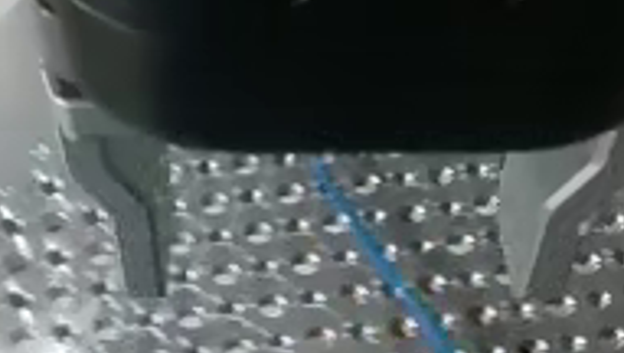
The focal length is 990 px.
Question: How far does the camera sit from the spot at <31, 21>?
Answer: I'd estimate 38.8 centimeters.

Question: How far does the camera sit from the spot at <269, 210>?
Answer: I'd estimate 35.7 centimeters.

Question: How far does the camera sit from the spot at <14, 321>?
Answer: I'd estimate 32.8 centimeters.

